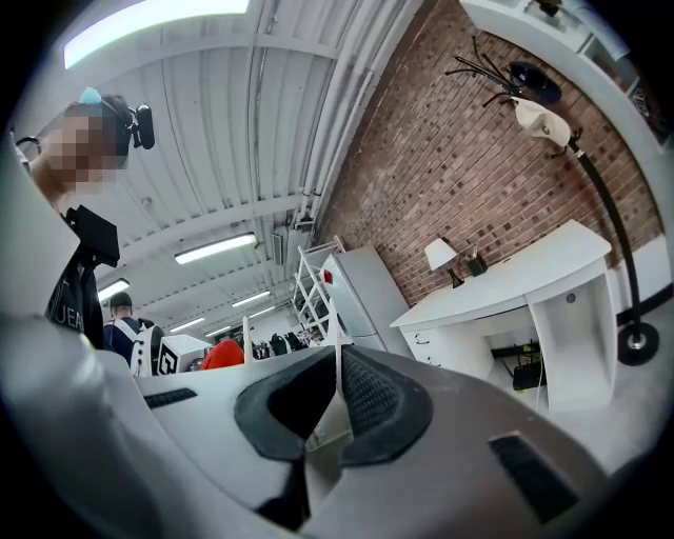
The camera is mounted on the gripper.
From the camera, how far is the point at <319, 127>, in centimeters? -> 122.1 cm
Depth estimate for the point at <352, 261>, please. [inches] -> 61.9 in
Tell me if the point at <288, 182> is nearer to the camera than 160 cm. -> no
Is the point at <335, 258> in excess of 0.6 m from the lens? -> yes
